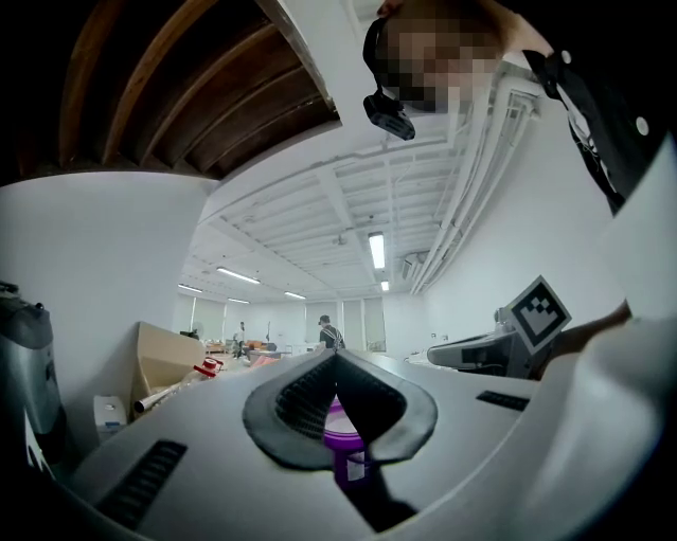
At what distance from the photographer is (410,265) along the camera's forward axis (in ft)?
10.202

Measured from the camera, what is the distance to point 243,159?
3.666ft

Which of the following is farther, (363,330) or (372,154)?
(363,330)

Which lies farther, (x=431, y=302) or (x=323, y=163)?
(x=431, y=302)

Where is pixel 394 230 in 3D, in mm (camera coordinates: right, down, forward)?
(863, -619, 2346)

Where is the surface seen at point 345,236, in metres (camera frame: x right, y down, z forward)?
(0.100, -0.455, 2.108)

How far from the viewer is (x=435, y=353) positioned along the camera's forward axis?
19.2 centimetres

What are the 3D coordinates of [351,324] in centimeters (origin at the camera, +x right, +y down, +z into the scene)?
(37.5, 158.9, 453.7)

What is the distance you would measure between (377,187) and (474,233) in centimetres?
143.1

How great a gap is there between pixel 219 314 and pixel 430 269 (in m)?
5.899

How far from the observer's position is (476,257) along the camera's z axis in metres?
1.769

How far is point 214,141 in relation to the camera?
0.781m

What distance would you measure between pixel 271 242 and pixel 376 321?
3.469 metres

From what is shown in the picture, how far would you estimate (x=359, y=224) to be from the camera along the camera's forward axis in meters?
2.249

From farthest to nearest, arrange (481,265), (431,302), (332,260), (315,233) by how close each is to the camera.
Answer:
(431,302) > (332,260) > (315,233) > (481,265)

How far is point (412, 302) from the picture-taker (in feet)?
13.955

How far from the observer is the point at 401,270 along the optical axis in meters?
3.933

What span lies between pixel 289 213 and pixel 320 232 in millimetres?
588

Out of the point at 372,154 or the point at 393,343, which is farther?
the point at 393,343

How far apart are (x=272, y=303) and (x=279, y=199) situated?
3685 mm

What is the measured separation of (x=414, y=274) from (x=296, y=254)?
2.821 m

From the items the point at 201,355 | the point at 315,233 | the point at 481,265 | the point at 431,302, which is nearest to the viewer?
the point at 201,355

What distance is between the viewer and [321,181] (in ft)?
4.222
